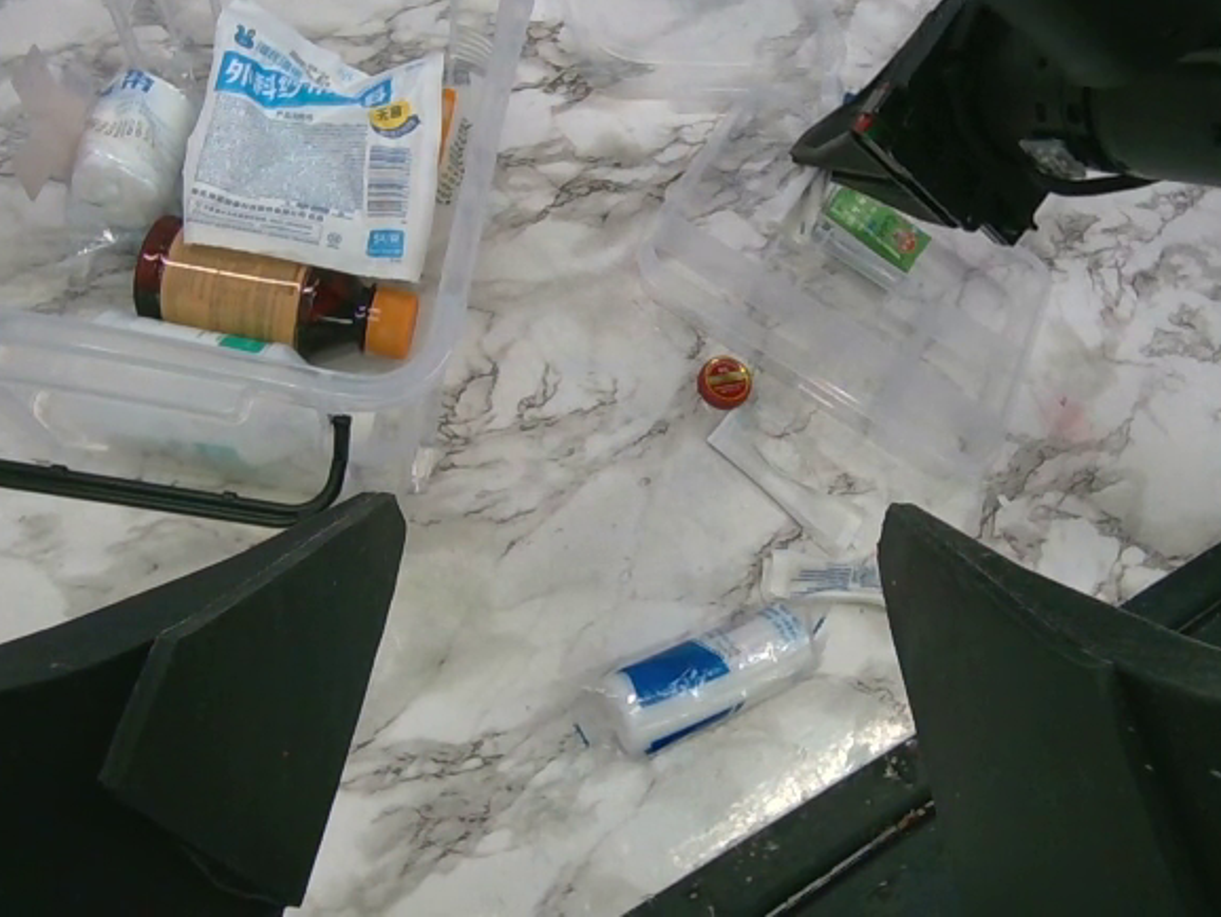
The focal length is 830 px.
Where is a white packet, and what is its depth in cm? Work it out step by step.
Location: (311, 151)
Endpoints: (200, 119), (439, 163)
Size in pixels = sqrt((439 - 200)^2 + (163 - 119)^2) = 243 px
True size: about 8.9 cm
Depth = focal length * true size / size in pixels = 830 * 8.9 / 243 = 30.4 cm
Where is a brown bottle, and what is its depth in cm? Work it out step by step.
Location: (265, 298)
Endpoints: (264, 341), (284, 259)
Size in pixels = sqrt((284 - 264)^2 + (341 - 259)^2) = 84 px
True size: about 3.2 cm
Depth = focal length * true size / size in pixels = 830 * 3.2 / 84 = 31.6 cm
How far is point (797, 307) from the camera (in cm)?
43.9
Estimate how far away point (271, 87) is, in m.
0.32
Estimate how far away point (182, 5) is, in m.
0.40
